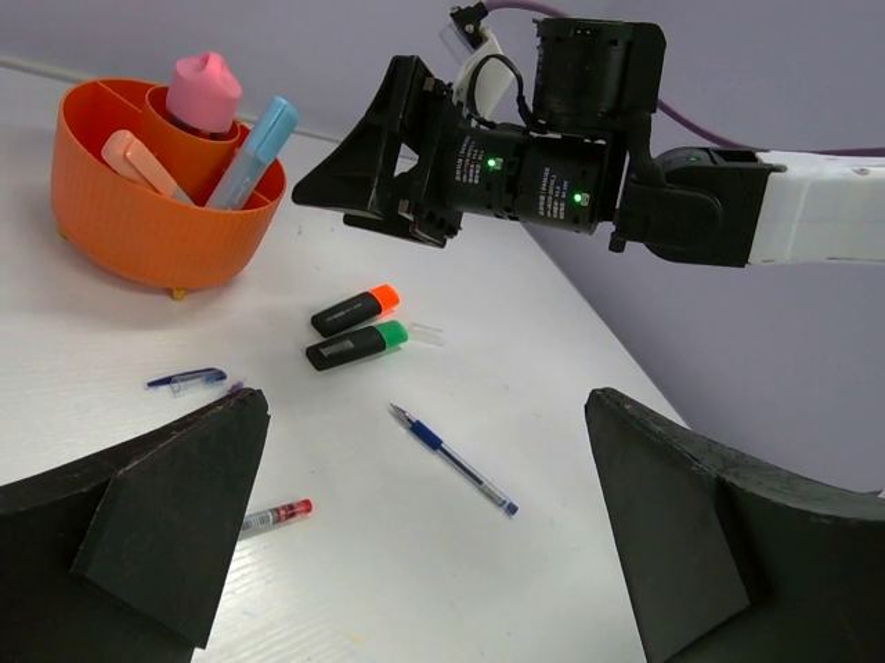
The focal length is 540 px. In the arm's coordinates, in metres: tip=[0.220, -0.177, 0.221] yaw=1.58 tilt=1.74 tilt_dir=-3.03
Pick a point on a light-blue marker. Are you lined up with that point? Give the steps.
Light-blue marker: pixel (278, 120)
Spot straight below the gripper: (210, 660)
Error right in the image ≈ -0.087 m, after correcting for the viewing angle (in raw pixels, the point is right of the landing spot)
Error up in the image ≈ 0.277 m
Image right, in the arm's axes = (cos(yaw), sin(yaw)) = (cos(1.58), sin(1.58)) = (-0.009, 1.000)
Image up, in the arm's axes = (-sin(yaw), cos(yaw)) = (-1.000, -0.009)
Move = error right · image right + error up · image up = -0.087 · (-0.009, 1.000) + 0.277 · (-1.000, -0.009) = (-0.276, -0.089) m
Target = tip + move = (0.220, -0.177) + (-0.276, -0.089) = (-0.056, -0.266) m
Length of the move = √((-0.276)² + (-0.089)²) = 0.290 m
Lined up (within 0.02 m)? 0.290 ≥ 0.02, so no
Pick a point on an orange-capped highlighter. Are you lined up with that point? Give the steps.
Orange-capped highlighter: pixel (379, 300)
Spot straight below the gripper: (210, 660)
Error right in the image ≈ 0.051 m
Error up in the image ≈ 0.320 m
Image right, in the arm's axes = (cos(yaw), sin(yaw)) = (cos(1.58), sin(1.58)) = (-0.009, 1.000)
Image up, in the arm's axes = (-sin(yaw), cos(yaw)) = (-1.000, -0.009)
Move = error right · image right + error up · image up = 0.051 · (-0.009, 1.000) + 0.320 · (-1.000, -0.009) = (-0.320, 0.048) m
Target = tip + move = (0.220, -0.177) + (-0.320, 0.048) = (-0.100, -0.129) m
Length of the move = √((-0.320)² + 0.048²) = 0.324 m
Lined up (within 0.02 m)? 0.324 ≥ 0.02, so no
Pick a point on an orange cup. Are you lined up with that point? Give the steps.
Orange cup: pixel (155, 241)
Spot straight below the gripper: (210, 660)
Error right in the image ≈ -0.125 m
Error up in the image ≈ 0.216 m
Image right, in the arm's axes = (cos(yaw), sin(yaw)) = (cos(1.58), sin(1.58)) = (-0.009, 1.000)
Image up, in the arm's axes = (-sin(yaw), cos(yaw)) = (-1.000, -0.009)
Move = error right · image right + error up · image up = -0.125 · (-0.009, 1.000) + 0.216 · (-1.000, -0.009) = (-0.215, -0.127) m
Target = tip + move = (0.220, -0.177) + (-0.215, -0.127) = (0.005, -0.304) m
Length of the move = √((-0.215)² + (-0.127)²) = 0.250 m
Lined up (within 0.02 m)? 0.250 ≥ 0.02, so no
